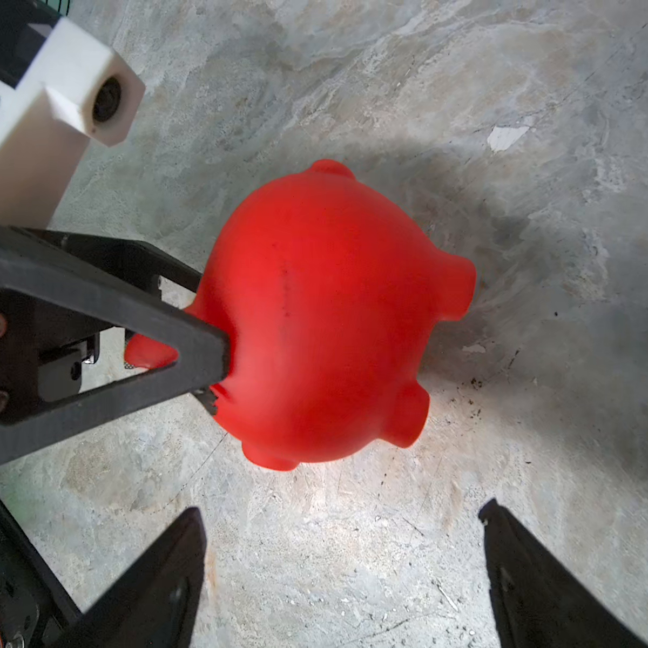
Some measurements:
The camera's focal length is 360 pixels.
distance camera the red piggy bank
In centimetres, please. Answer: around 12.2 centimeters
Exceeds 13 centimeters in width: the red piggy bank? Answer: nope
